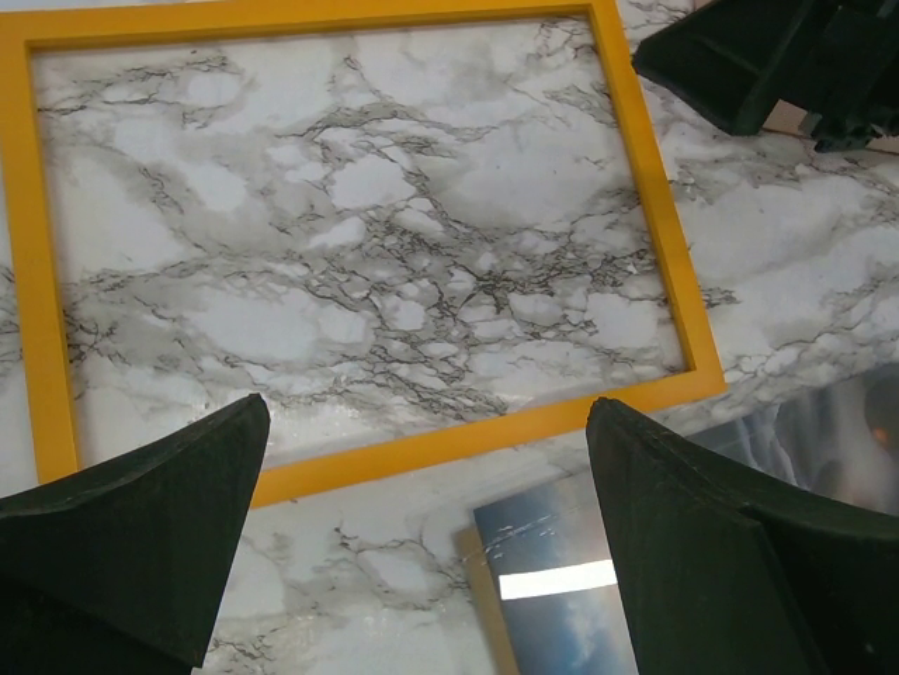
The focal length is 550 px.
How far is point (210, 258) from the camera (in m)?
0.359
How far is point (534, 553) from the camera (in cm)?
36.2
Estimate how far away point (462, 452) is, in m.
0.363
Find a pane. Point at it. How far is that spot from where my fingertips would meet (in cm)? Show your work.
Where the fingertips would meet: pixel (429, 413), depth: about 14.9 cm
Pane: pixel (375, 231), depth: about 38.2 cm
Forward = object depth - fingertip depth = 38.2 - 14.9 = 23.3 cm
Right of the fingertips: about -4.7 cm
Down from the fingertips: about -9.7 cm
Straight-line distance = sqrt(forward^2 + right^2 + down^2) = sqrt(23.3^2 + (-4.7)^2 + (-9.7)^2) = 25.7 cm
